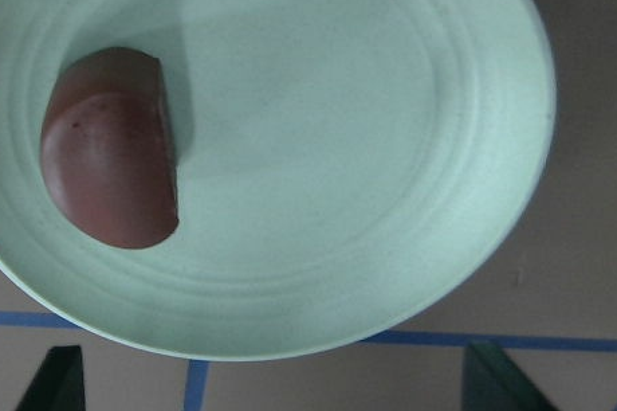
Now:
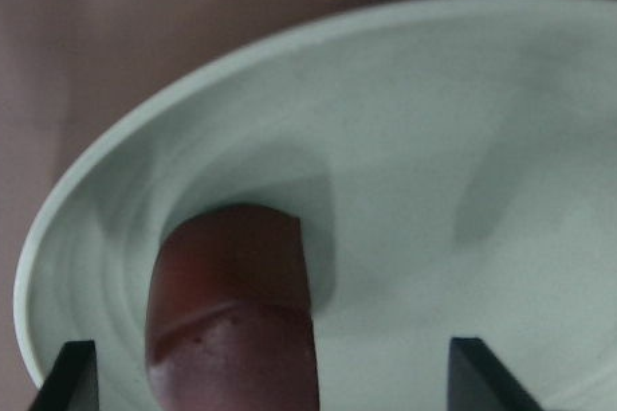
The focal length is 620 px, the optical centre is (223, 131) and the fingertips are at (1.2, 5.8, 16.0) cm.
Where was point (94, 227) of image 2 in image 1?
[1, 67]
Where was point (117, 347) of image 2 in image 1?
[24, 188]
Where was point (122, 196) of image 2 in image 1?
[22, 41]
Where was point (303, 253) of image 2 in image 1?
[165, 88]
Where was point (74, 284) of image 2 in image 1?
out of view
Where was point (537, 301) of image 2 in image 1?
[348, 141]
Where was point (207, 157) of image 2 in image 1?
[87, 9]
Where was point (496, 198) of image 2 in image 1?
[304, 46]
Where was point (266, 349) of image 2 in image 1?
[126, 133]
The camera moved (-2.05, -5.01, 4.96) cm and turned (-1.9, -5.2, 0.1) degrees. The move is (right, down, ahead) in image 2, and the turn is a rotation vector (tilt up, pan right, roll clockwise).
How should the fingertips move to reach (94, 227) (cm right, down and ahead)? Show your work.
Same point in image 1: (1, 67)
Lens distortion: small
With the camera's turn undone = (1, 67) rotated by (1.9, 5.2, -0.1) degrees = (62, 49)
Parallax in y = 49 - 227 = -178 px
Pixels from centre = 49 - 131 = -82 px
Depth = (focal length * move down - pixels from centre * move ahead) / parallax = (620 * (-5.01) - (-82) * 4.96) / (-178) = (-3106.2 - (-406.72)) / (-178) = -2699.48 / (-178) = 15.2 cm
Right of the camera = (x - centre x) * depth / focal length = (94 - 223) * 15.2 / 620 = -3.2 cm
Down from the camera = (y - centre y) * depth / focal length = (227 - 131) * 15.2 / 620 = 2.4 cm
From the fingertips = (right, down, depth) - fingertips = (-3.2, 2.4, 15.2) - (1.2, 5.8, 16.0) = (-4.4, -3.4, -0.8) cm
Between the fingers? no
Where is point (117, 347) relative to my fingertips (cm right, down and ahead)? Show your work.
Same point in image 1: (24, 188)
Lens distortion: small
With the camera's turn undone = (24, 188) rotated by (1.9, 5.2, -0.1) degrees = (85, 166)
Parallax in y = 166 - 347 = -181 px
Pixels from centre = 166 - 131 = 35 px
Depth = (focal length * move down - pixels from centre * move ahead) / parallax = (620 * (-5.01) - 35 * 4.96) / (-181) = (-3106.2 - 173.6) / (-181) = -3279.8 / (-181) = 18.1 cm
Right of the camera = (x - centre x) * depth / focal length = (117 - 223) * 18.1 / 620 = -3.1 cm
Down from the camera = (y - centre y) * depth / focal length = (347 - 131) * 18.1 / 620 = 6.3 cm
From the fingertips = (right, down, depth) - fingertips = (-3.1, 6.3, 18.1) - (1.2, 5.8, 16.0) = (-4.3, 0.5, 2.1) cm
Between the fingers? no
